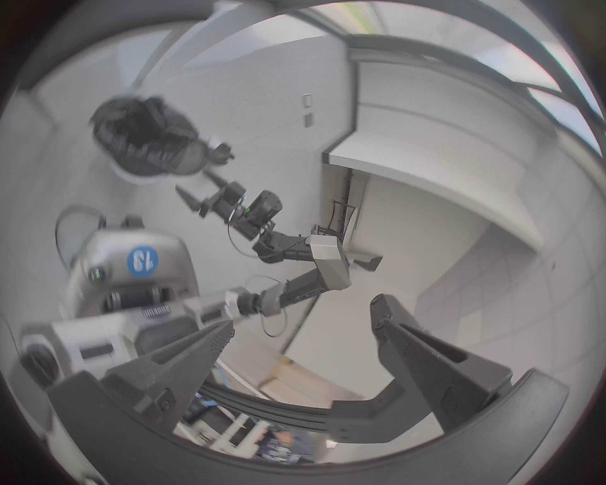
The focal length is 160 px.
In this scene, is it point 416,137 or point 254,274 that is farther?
point 416,137

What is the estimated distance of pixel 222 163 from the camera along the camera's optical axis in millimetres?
605

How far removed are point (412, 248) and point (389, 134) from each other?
7.239ft

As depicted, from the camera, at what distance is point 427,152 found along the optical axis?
1757mm

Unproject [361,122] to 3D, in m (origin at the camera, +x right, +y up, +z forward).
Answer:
(0.935, 1.941, 2.171)

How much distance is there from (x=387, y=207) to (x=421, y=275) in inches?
72.96

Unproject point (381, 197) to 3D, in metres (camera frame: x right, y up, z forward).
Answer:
(1.410, 0.831, 2.712)

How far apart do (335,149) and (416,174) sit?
961 mm

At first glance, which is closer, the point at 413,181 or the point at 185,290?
the point at 185,290

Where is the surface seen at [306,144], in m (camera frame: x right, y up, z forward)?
(0.032, 0.911, 1.359)

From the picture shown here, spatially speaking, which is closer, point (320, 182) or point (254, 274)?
point (254, 274)

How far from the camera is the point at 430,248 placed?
273.9 cm

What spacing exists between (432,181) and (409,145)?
3.585 ft

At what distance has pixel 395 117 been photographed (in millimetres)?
1865

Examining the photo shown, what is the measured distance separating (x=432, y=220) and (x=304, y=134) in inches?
103.34

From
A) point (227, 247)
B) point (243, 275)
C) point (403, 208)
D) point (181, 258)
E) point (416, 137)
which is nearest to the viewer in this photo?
point (181, 258)

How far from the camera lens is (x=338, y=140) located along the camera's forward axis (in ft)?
6.550

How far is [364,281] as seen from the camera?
3.815 metres

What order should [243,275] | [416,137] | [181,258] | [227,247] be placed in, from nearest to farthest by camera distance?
1. [181,258]
2. [227,247]
3. [243,275]
4. [416,137]

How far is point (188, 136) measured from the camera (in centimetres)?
34.5

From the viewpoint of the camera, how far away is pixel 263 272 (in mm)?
1473

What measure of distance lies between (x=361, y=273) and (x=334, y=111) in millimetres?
3516

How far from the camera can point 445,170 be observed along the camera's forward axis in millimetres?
1438
